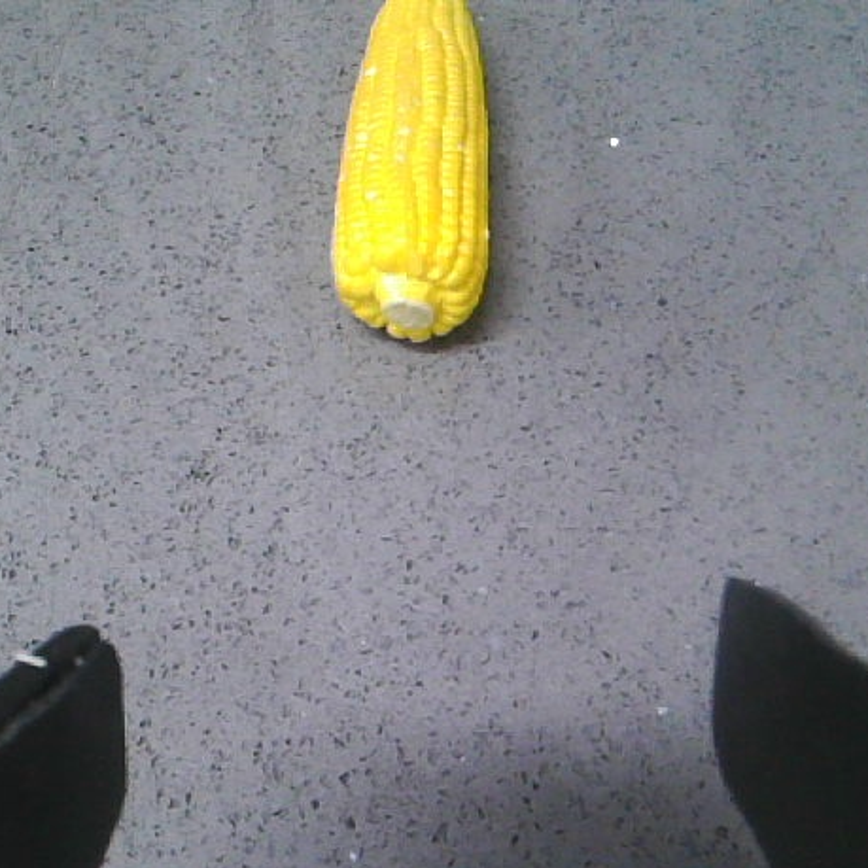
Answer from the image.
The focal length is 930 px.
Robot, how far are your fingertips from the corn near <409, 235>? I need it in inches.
roughly 7.5 in
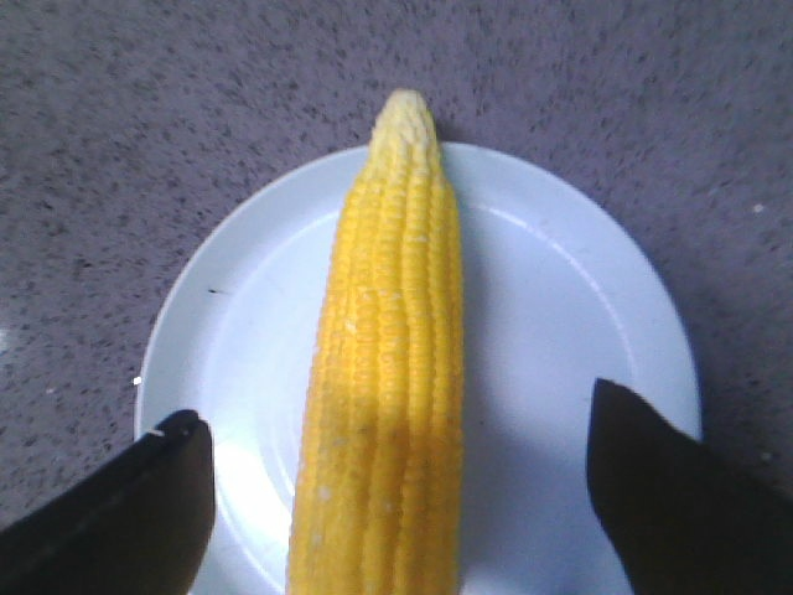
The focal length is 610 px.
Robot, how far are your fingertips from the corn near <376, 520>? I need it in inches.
roughly 2.3 in
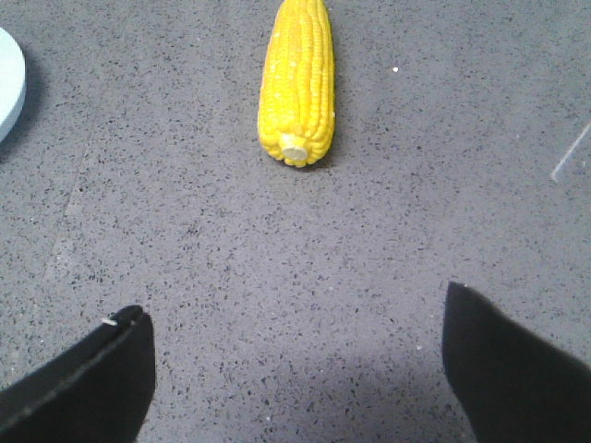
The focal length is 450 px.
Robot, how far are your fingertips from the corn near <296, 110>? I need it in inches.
roughly 7.6 in
